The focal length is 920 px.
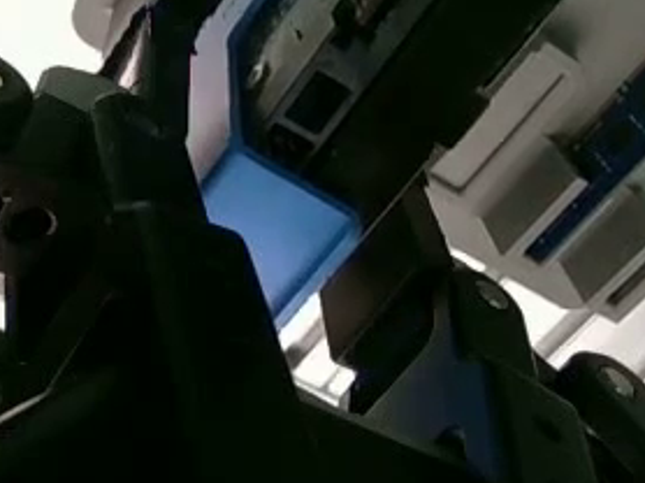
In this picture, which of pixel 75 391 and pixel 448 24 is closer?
pixel 75 391

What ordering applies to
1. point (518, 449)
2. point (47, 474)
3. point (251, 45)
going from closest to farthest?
point (47, 474) < point (518, 449) < point (251, 45)

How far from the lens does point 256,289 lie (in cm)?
9.4

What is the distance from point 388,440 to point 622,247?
0.232m

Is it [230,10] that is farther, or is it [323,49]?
[230,10]

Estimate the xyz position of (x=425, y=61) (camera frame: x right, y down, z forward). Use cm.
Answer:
(1.3, -2.3, 11.7)

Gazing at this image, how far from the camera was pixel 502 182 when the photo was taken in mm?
302

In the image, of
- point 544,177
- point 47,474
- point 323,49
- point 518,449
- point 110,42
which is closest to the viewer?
point 47,474

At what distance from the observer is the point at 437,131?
123 mm

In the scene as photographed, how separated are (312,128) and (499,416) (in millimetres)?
44

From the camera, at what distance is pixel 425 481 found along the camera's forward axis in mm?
92

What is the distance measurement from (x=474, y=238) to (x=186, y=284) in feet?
0.773

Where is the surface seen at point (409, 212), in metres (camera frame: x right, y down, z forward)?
(0.013, -0.005, 0.142)

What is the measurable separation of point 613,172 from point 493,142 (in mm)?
35

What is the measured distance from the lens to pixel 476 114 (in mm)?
123

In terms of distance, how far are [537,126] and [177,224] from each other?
0.690 feet

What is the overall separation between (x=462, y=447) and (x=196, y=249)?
0.036 m

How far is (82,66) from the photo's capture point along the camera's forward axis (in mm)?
274

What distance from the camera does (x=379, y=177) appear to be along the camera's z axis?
4.94 inches

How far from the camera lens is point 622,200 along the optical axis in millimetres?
314

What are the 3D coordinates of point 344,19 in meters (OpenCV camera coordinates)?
(0.003, -0.028, 0.116)

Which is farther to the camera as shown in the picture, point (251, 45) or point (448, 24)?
point (251, 45)

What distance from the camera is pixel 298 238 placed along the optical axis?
0.412 ft
